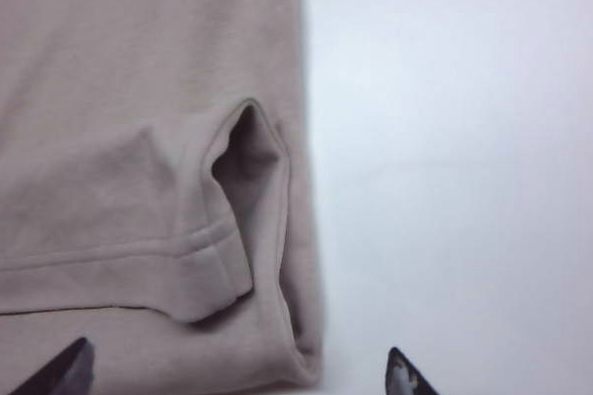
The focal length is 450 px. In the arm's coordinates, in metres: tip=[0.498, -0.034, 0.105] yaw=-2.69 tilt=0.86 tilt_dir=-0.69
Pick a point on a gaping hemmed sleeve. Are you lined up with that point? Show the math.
Gaping hemmed sleeve: at (240, 170)
Spot straight below the gripper: (336, 326)
Gap right in the picture ≈ -0.033 m
Gap up in the picture ≈ 0.054 m
Picture right, in the arm's axes = (cos(yaw), sin(yaw)) = (cos(-2.69), sin(-2.69)) = (-0.900, -0.436)
Picture up, in the arm's axes = (-sin(yaw), cos(yaw)) = (0.436, -0.900)
Move = gap right · picture right + gap up · picture up = -0.033 · (-0.900, -0.436) + 0.054 · (0.436, -0.900) = (0.053, -0.034) m
New position = tip + move = (0.498, -0.034) + (0.053, -0.034) = (0.551, -0.068) m
Length of the move = √(0.053² + (-0.034)²) = 0.063 m
Lined up (within 0.02 m)? 0.063 ≥ 0.02, so no
